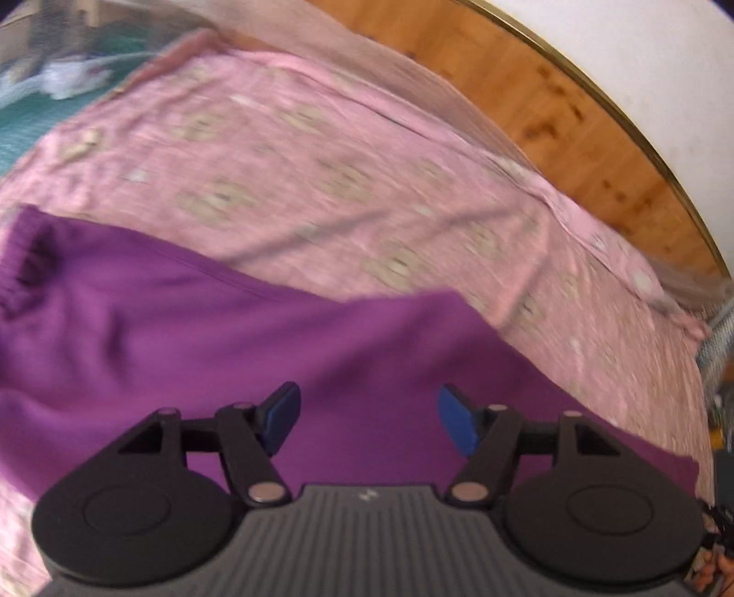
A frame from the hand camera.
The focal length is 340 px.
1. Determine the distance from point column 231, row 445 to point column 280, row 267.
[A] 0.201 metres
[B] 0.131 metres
A
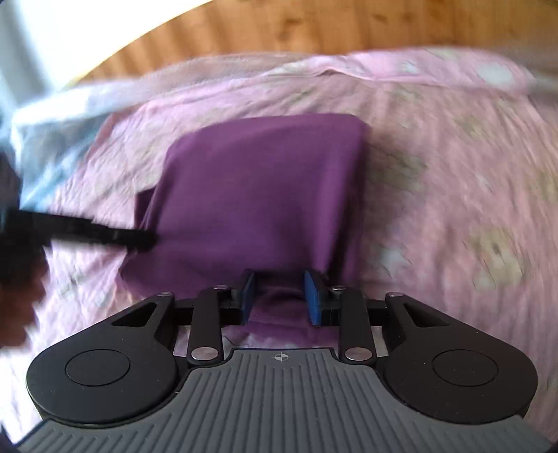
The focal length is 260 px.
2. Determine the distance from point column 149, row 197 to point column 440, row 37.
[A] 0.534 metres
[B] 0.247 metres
A
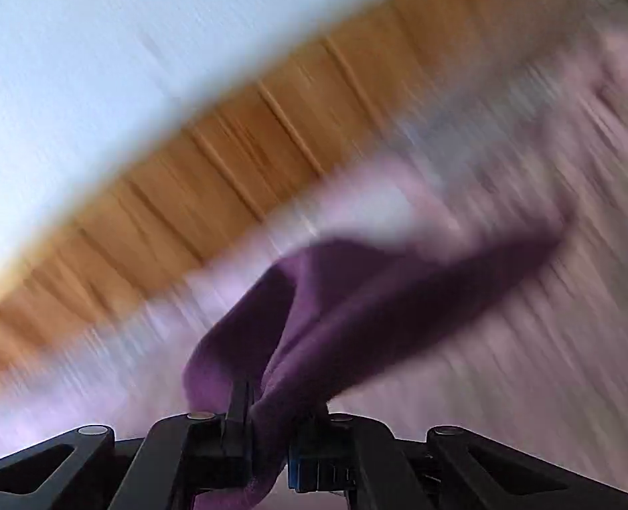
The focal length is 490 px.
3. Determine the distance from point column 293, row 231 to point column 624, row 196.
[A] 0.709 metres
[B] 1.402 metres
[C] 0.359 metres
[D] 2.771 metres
C
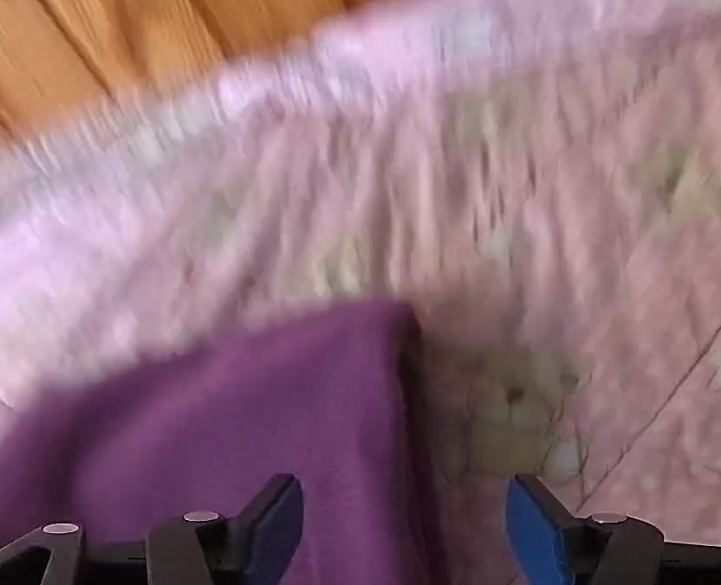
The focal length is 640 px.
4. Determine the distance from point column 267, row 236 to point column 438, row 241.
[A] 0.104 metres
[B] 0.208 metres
A
